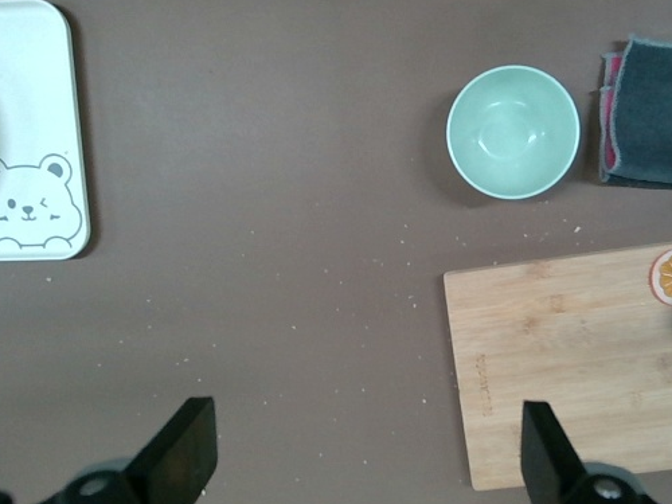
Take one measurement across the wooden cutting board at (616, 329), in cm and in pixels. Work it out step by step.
True size: about 23.7 cm
Edges: (607, 251), (634, 471)
Apparent size = sqrt((634 - 607)^2 + (471 - 251)^2) = 222 px
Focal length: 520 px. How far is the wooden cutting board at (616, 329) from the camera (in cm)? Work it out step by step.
Distance = focal length * true size / apparent size = 520 * 23.7 / 222 = 55.5 cm
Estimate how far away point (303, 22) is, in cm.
52.4
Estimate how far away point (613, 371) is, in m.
0.53
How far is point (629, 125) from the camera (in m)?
0.49
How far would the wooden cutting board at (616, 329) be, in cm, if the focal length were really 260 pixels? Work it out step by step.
Distance = focal length * true size / apparent size = 260 * 23.7 / 222 = 27.8 cm
